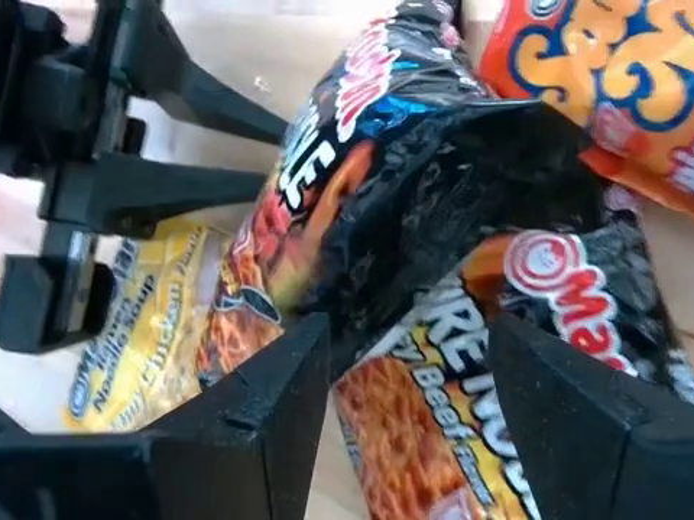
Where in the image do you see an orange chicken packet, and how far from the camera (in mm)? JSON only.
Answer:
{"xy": [641, 87], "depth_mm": 119}

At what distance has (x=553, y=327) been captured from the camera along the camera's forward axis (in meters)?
0.13

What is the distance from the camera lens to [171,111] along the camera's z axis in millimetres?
213

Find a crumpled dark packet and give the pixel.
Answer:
[466,188]

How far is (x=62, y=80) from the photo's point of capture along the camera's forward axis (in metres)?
0.17

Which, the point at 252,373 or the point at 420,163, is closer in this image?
the point at 252,373

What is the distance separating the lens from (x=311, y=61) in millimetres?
219

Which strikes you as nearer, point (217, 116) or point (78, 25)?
point (217, 116)

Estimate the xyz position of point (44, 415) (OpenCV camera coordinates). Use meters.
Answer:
(-0.207, 0.107, 0.335)

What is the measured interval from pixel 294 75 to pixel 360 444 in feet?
0.54

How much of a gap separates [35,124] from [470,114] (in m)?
0.16

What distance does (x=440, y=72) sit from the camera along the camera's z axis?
133mm

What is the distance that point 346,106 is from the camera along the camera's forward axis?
13.4 cm

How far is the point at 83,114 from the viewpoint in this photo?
0.18m

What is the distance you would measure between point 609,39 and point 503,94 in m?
0.03

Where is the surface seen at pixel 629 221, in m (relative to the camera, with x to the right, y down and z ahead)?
(0.083, -0.011, 0.134)

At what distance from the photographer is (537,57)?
13.7cm

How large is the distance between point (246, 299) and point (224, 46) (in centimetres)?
16.1

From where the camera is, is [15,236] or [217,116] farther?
[15,236]
